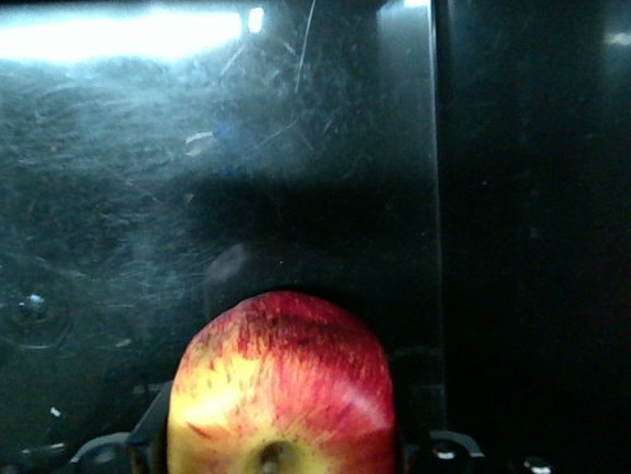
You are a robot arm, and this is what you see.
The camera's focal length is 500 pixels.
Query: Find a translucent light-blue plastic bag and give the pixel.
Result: translucent light-blue plastic bag not visible
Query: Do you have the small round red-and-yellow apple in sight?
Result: yes
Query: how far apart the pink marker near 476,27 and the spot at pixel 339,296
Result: not in this picture
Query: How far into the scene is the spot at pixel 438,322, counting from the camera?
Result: approx. 19.6 centimetres
